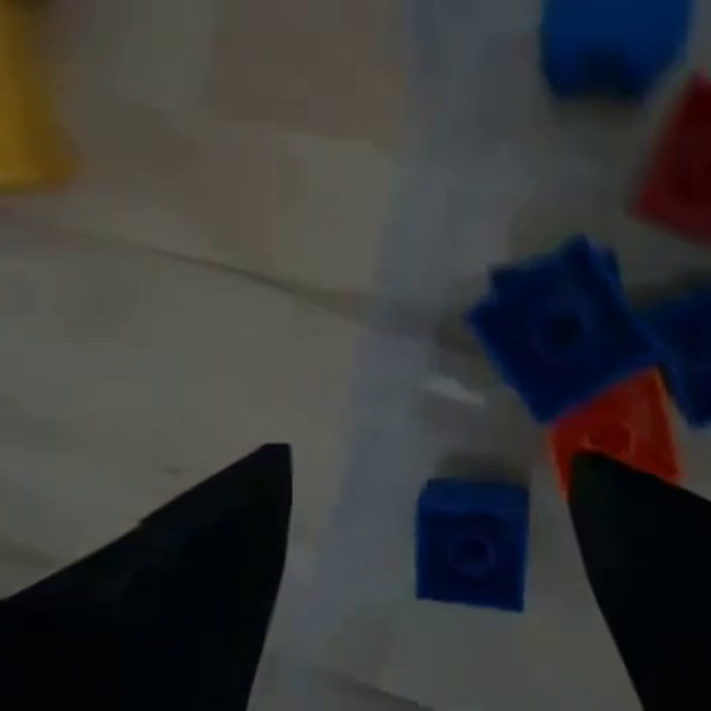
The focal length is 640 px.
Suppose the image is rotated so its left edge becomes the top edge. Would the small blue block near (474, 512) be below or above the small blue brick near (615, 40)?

above

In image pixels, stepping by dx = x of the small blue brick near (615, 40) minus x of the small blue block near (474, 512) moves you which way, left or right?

right

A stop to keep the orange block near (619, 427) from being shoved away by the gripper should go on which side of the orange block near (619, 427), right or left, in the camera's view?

right

